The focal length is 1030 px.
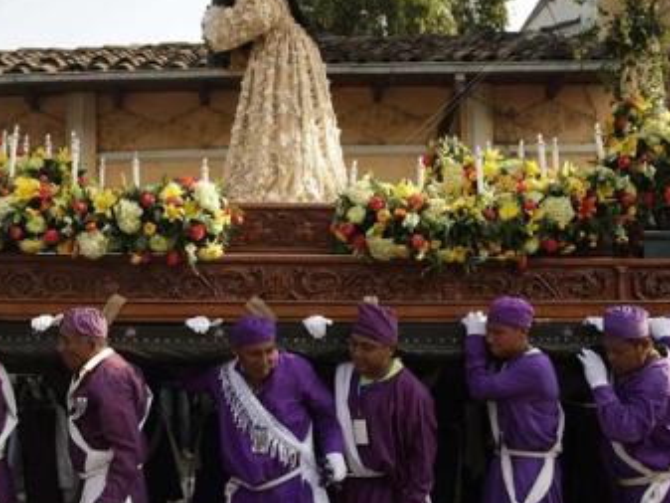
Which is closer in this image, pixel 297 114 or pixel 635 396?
pixel 635 396

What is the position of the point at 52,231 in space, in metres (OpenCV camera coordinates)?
(-1.65, -0.12, 5.95)

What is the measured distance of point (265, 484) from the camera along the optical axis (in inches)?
210

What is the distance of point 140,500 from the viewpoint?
17.0 ft

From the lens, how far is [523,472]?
540cm

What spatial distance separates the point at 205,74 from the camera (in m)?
12.4

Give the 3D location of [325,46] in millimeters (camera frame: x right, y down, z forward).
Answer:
(-132, -2520, 12926)

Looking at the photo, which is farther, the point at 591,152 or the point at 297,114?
the point at 591,152

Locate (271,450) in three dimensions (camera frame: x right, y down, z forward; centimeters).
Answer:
(-33, 104, 532)

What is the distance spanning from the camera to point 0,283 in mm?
5970

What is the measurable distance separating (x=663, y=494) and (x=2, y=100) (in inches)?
413

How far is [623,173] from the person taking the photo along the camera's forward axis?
22.2 ft

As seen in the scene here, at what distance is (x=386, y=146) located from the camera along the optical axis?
44.4ft

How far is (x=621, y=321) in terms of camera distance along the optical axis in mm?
5354

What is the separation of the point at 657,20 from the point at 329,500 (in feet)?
17.9

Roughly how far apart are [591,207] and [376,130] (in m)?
7.28

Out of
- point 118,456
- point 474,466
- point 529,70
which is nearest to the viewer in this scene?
point 118,456

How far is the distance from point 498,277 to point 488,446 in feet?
4.59

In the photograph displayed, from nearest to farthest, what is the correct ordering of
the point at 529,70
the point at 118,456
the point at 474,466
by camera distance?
1. the point at 118,456
2. the point at 474,466
3. the point at 529,70

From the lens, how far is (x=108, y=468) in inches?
200

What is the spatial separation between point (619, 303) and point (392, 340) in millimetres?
1741

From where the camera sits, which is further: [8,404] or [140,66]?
[140,66]

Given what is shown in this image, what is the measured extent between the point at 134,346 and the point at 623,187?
3.20 meters
